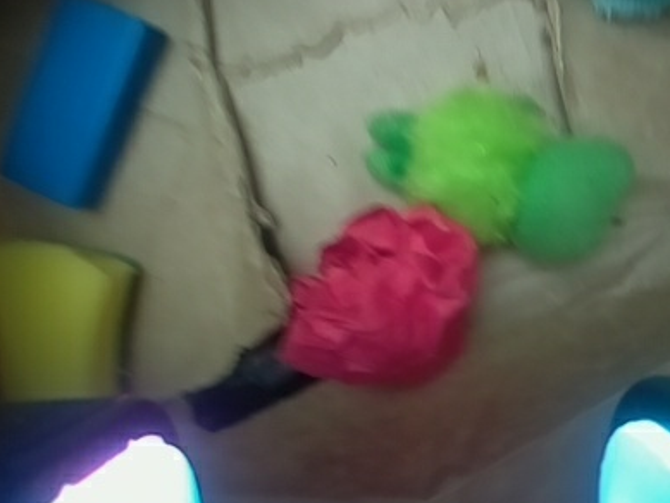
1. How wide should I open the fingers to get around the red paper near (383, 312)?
Around 4.8 cm, I'd say.
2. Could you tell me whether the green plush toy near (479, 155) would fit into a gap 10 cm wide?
Yes
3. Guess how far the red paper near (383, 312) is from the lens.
The depth is 15.1 cm.
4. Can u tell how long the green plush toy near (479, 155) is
around 7.5 cm
